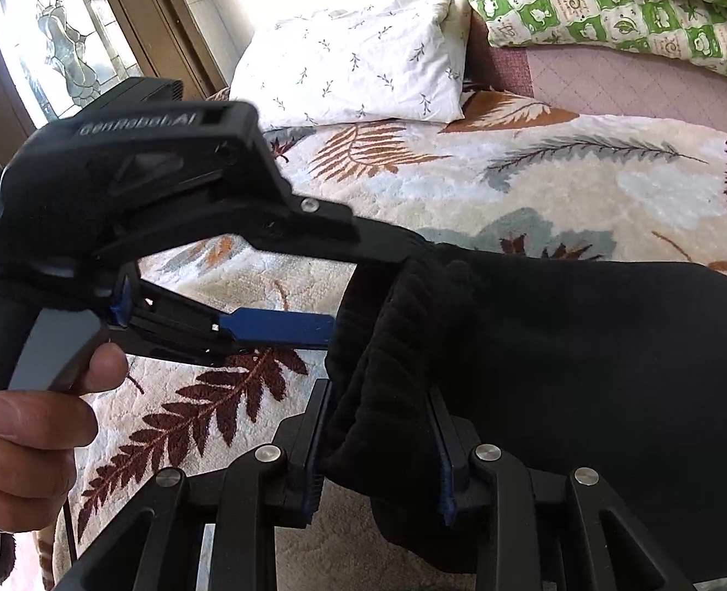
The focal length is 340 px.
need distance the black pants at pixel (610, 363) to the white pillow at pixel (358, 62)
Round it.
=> 0.40 meters
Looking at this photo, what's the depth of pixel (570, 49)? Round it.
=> 0.27 meters
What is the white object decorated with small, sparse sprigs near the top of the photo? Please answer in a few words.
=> A pillow
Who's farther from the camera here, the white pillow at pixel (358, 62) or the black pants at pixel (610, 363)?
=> the white pillow
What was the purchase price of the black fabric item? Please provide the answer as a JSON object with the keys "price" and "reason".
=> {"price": null, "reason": "The price cannot be determined from the photo."}
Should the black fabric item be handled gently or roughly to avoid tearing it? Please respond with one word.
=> Gently
